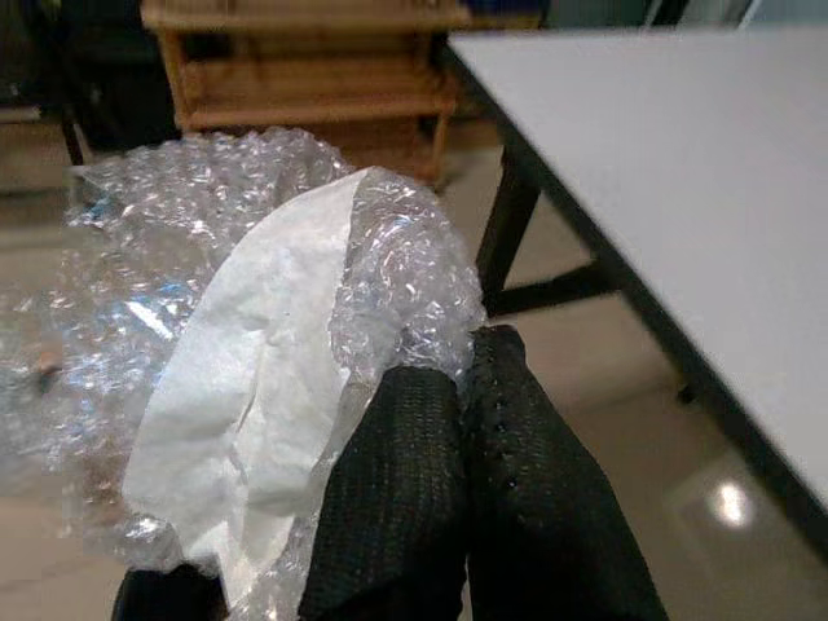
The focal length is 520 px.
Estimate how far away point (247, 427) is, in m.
0.109
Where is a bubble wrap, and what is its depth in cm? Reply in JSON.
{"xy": [409, 309], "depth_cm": 9.3}
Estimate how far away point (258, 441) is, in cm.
10.7
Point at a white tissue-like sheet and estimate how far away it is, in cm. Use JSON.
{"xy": [234, 432], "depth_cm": 11.1}
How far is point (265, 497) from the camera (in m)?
0.105
